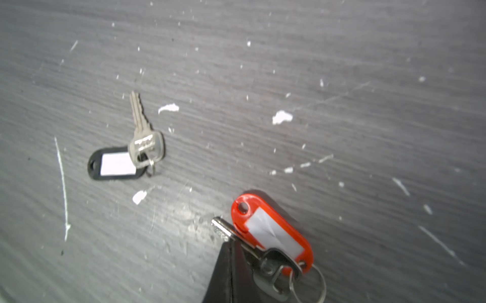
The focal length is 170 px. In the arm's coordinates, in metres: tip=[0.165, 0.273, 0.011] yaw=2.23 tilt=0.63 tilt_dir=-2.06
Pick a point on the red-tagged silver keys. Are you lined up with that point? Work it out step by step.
Red-tagged silver keys: at (270, 231)
Going straight down, the gripper lands at: (236, 248)
Gap right in the picture ≈ 0.020 m
Gap up in the picture ≈ 0.012 m
Picture right, in the arm's axes = (cos(yaw), sin(yaw)) = (cos(2.23), sin(2.23)) = (-0.612, 0.790)
Picture up, in the arm's axes = (-sin(yaw), cos(yaw)) = (-0.790, -0.612)
Move = gap right * picture right + gap up * picture up = 0.020 * (-0.612, 0.790) + 0.012 * (-0.790, -0.612) = (-0.022, 0.008) m
Target = tip + move = (0.165, 0.273) + (-0.022, 0.008) = (0.143, 0.281) m
Distance to move = sqrt((-0.022)^2 + 0.008^2) = 0.023 m
Lined up (within 0.02 m)? 0.023 >= 0.02, so no
